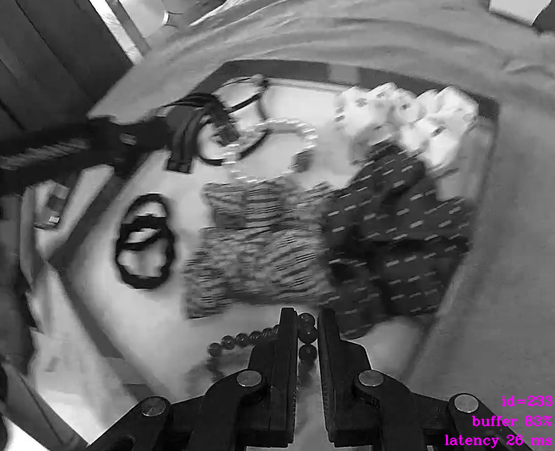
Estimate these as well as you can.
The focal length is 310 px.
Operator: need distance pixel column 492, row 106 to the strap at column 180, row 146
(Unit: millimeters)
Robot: about 210 mm
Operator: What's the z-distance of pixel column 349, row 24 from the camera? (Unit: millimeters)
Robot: about 307 mm
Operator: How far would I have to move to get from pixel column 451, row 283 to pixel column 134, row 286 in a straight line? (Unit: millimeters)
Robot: about 182 mm
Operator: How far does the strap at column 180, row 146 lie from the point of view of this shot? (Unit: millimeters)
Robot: about 199 mm
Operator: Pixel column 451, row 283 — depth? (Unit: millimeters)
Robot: about 109 mm
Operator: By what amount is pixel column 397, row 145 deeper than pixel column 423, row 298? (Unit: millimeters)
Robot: about 37 mm
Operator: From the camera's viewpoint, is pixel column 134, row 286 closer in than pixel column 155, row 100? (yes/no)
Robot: yes
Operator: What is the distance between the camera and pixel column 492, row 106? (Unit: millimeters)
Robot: about 155 mm
